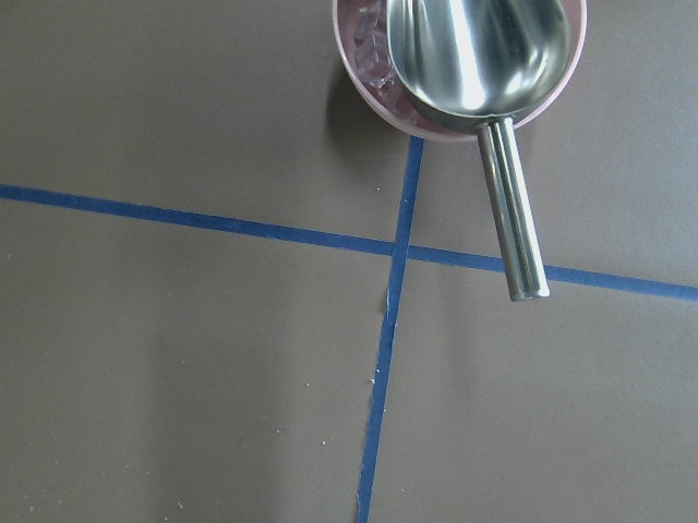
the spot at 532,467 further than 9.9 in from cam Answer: yes
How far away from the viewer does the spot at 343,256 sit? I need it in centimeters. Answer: about 36.1 cm
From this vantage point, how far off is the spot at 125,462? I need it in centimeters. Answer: about 35.6 cm
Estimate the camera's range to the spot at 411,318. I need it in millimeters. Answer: about 362 mm
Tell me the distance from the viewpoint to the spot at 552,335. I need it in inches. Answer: about 14.4 in
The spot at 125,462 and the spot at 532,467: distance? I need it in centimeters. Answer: about 29.1 cm
